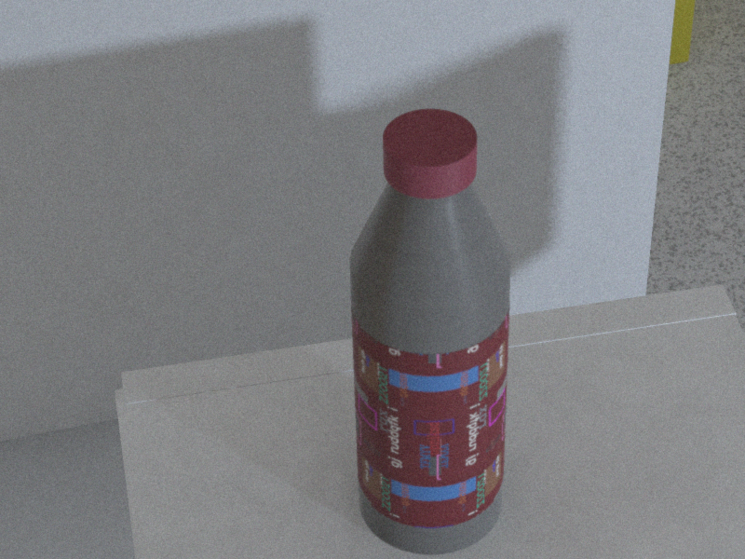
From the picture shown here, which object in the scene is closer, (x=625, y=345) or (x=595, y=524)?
(x=595, y=524)

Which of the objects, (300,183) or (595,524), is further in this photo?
(300,183)

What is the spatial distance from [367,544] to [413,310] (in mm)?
123

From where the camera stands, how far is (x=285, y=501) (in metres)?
0.73

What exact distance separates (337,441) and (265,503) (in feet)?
0.14

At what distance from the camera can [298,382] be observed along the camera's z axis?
77.4 cm

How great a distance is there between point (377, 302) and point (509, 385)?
0.502 feet

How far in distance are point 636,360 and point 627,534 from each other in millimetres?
92

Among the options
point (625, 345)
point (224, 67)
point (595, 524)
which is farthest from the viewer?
point (224, 67)

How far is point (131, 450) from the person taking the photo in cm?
74.8

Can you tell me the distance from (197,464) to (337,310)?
1.329ft

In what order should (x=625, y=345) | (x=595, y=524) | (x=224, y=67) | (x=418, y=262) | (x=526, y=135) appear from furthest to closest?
(x=526, y=135) > (x=224, y=67) > (x=625, y=345) > (x=595, y=524) > (x=418, y=262)

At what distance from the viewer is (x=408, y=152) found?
0.60m

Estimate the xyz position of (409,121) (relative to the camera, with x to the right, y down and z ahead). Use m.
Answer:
(0.012, -0.051, 0.617)

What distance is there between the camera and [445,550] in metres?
0.70

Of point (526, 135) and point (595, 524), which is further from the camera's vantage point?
point (526, 135)

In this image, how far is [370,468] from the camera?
2.267 ft

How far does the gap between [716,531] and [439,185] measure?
194 millimetres

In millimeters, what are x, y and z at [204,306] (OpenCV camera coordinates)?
(-97, 16, 1112)

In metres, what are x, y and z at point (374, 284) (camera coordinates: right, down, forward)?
(0.001, 0.002, 0.630)

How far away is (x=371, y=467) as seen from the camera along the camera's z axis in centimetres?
69.0

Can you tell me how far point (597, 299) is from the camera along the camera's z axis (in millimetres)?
1190

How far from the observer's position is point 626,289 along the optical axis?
1190 mm
